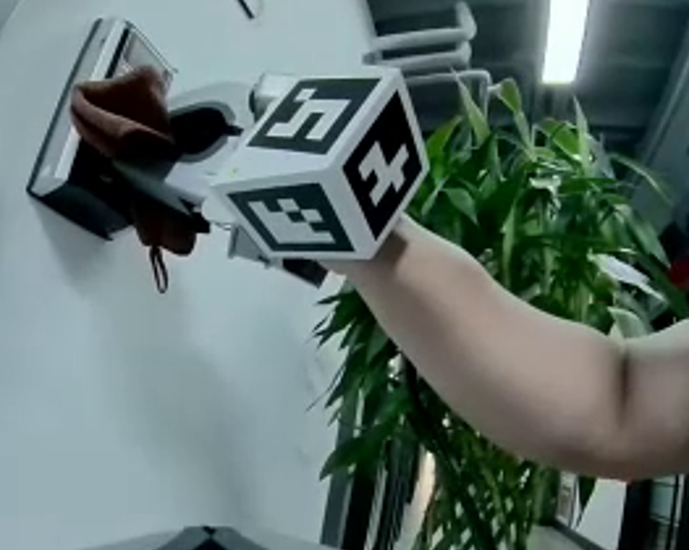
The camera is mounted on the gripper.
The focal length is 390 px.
Operator: What depth would a depth sensor at the camera report for the spot at (551, 394)? [millimetres] Roughly is fine.
Robot: 263
Operator: What depth would a depth sensor at the camera report for the spot at (77, 498)? [millimetres] Roughly is fine.
Robot: 226
Operator: What depth would a depth sensor at the camera report for the spot at (433, 446)? [millimetres] Roughly is fine.
Robot: 663
Operator: What depth would a depth sensor at the camera report for the spot at (171, 480)? [millimetres] Roughly is fine.
Robot: 342
Operator: What depth would a depth sensor at the camera report for the spot at (478, 381)? [millimetres] Roughly is fine.
Robot: 266
Operator: What depth would a depth sensor at the camera report for the spot at (85, 522)? [millimetres] Roughly is fine.
Robot: 229
